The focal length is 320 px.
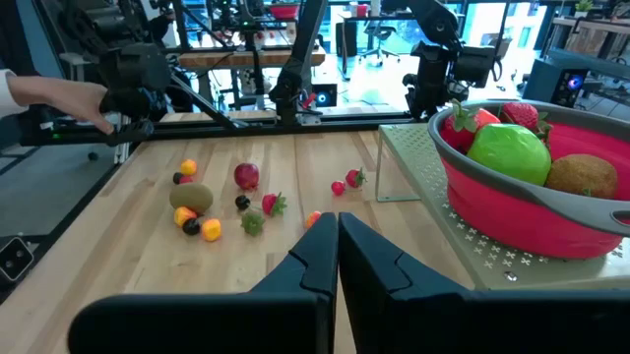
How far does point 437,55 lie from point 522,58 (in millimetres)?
3822

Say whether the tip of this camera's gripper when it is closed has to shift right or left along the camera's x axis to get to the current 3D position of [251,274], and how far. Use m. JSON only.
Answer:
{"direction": "left", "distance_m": 0.092}

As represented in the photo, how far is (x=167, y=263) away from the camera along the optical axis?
438mm

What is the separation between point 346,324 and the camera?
1.180ft

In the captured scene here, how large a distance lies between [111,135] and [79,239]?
0.543ft

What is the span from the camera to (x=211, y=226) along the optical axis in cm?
47.0

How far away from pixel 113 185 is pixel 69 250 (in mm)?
178

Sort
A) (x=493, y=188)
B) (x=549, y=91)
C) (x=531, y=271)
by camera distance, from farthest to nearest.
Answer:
(x=549, y=91)
(x=531, y=271)
(x=493, y=188)

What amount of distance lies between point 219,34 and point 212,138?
156.4 centimetres

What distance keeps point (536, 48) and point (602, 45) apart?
0.648 meters

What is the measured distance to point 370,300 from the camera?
6.8 centimetres

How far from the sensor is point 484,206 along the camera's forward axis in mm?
250

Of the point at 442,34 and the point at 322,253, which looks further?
the point at 442,34

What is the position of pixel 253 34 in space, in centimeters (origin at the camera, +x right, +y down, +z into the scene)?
(-33.4, -78.6, 177.1)

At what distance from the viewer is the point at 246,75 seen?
6.159 feet

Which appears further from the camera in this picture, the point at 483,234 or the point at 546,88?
the point at 546,88

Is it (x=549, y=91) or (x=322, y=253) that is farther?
(x=549, y=91)

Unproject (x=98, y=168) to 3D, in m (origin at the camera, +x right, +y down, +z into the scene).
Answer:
(-0.455, -0.017, 0.673)

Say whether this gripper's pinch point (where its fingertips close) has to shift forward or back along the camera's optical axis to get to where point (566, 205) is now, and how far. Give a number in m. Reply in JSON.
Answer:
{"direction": "forward", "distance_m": 0.082}

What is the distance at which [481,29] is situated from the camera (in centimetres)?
364.5

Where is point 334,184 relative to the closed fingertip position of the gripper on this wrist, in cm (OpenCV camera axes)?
(2.6, -0.5, 46.8)

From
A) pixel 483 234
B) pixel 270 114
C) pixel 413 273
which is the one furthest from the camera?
pixel 270 114

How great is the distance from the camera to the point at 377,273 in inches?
2.55

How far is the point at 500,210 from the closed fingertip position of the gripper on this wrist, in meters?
0.183

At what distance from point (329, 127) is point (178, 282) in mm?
524

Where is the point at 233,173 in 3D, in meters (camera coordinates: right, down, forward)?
(-0.160, -0.006, 0.643)

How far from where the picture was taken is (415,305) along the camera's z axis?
46 mm
